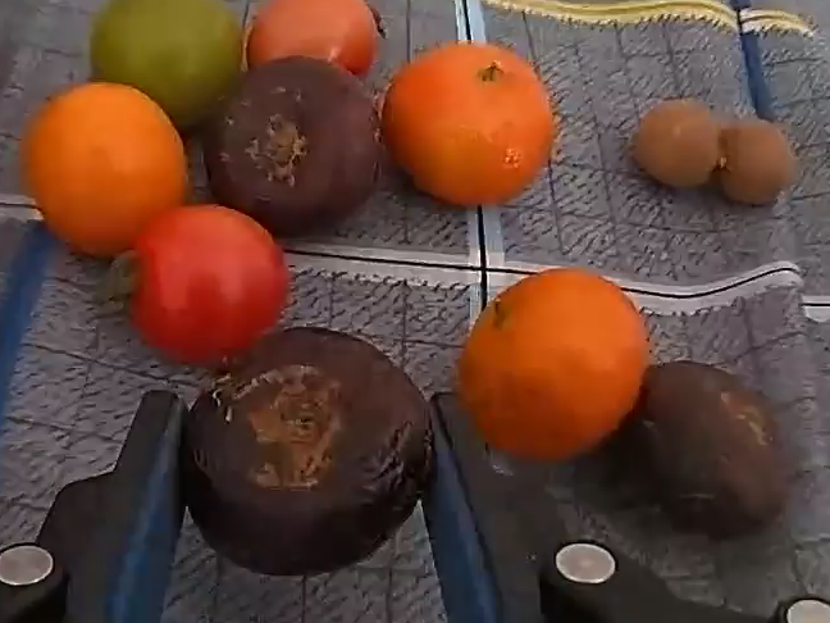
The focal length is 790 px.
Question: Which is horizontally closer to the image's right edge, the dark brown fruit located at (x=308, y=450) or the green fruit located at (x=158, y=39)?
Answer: the dark brown fruit

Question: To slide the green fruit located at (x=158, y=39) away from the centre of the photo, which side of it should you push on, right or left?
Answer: right

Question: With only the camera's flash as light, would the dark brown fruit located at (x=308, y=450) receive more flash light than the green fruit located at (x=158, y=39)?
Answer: yes

